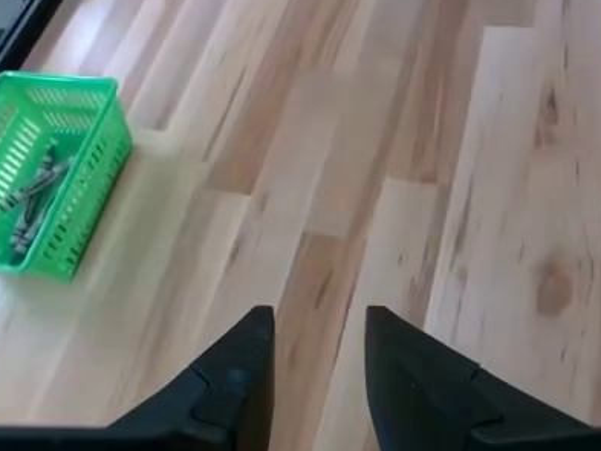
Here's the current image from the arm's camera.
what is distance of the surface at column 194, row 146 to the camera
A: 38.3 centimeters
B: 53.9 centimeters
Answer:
A
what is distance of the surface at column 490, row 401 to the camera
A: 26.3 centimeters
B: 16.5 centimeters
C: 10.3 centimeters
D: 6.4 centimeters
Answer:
D
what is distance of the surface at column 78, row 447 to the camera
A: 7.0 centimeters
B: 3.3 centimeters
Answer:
B
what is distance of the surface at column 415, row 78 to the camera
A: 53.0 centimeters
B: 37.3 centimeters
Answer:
B
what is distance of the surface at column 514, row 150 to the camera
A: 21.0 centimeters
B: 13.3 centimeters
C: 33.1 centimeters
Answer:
C
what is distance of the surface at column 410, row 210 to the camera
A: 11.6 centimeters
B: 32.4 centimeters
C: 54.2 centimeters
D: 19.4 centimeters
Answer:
B
